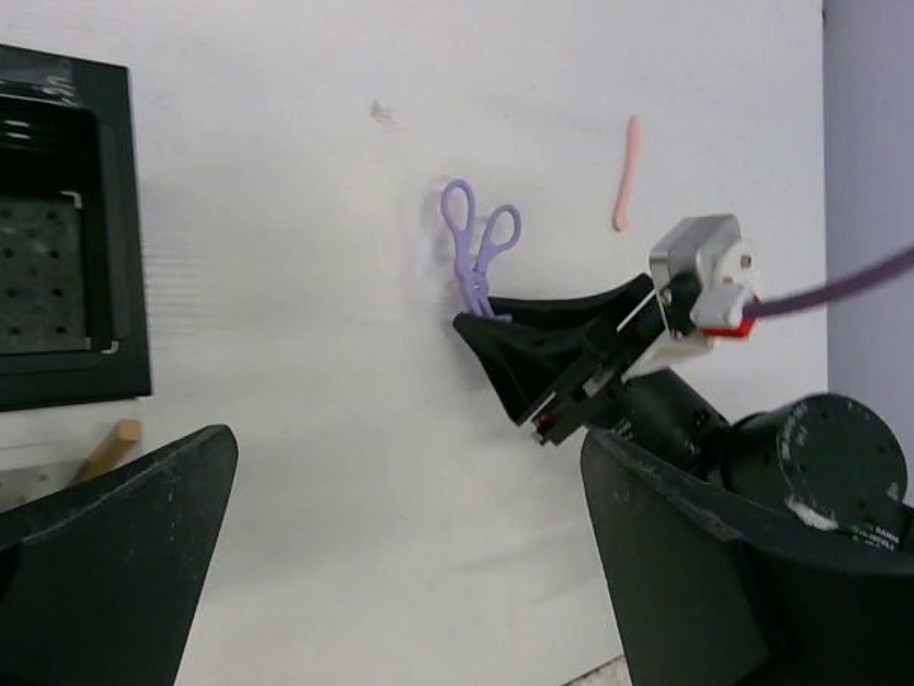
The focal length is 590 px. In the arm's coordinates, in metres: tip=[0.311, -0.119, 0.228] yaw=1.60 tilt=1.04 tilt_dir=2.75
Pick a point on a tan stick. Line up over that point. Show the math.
Tan stick: pixel (113, 447)
Going straight down, the gripper lands at: (202, 408)
Error right in the picture: about -0.060 m
Error up in the picture: about -0.004 m
Picture right, in the arm's axes = (cos(yaw), sin(yaw)) = (cos(1.60), sin(1.60)) = (-0.029, 1.000)
Picture up, in the arm's axes = (-sin(yaw), cos(yaw)) = (-1.000, -0.029)
Move = error right * picture right + error up * picture up = -0.060 * (-0.029, 1.000) + (-0.004) * (-1.000, -0.029) = (0.006, -0.060) m
New position = tip + move = (0.311, -0.119) + (0.006, -0.060) = (0.317, -0.179) m
Distance to move = sqrt(0.006^2 + (-0.060)^2) = 0.060 m
Lined up before moving (within 0.02 m)? 0.060 >= 0.02, so no
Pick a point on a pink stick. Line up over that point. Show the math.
Pink stick: pixel (629, 172)
Going straight down, the gripper lands at: (202, 408)
Error right in the picture: about 0.346 m
Error up in the picture: about 0.197 m
Picture right, in the arm's axes = (cos(yaw), sin(yaw)) = (cos(1.60), sin(1.60)) = (-0.029, 1.000)
Picture up, in the arm's axes = (-sin(yaw), cos(yaw)) = (-1.000, -0.029)
Move = error right * picture right + error up * picture up = 0.346 * (-0.029, 1.000) + 0.197 * (-1.000, -0.029) = (-0.207, 0.340) m
New position = tip + move = (0.311, -0.119) + (-0.207, 0.340) = (0.104, 0.221) m
Distance to move = sqrt((-0.207)^2 + 0.340^2) = 0.398 m
Lined up before moving (within 0.02 m)? 0.398 >= 0.02, so no
